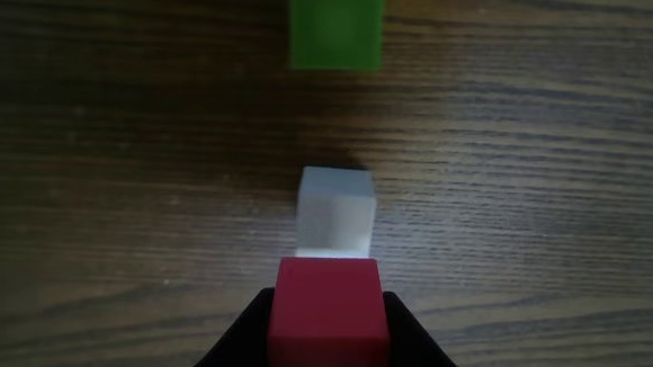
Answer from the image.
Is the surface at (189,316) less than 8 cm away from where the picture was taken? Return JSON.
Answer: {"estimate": false}
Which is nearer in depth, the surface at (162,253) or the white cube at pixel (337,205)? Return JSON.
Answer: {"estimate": "white cube at pixel (337,205)"}
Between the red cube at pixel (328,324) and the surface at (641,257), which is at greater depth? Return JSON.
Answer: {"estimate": "surface at (641,257)"}
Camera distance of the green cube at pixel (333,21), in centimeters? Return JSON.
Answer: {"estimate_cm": 10.4}
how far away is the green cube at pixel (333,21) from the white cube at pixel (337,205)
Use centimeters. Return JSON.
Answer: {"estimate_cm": 5.7}
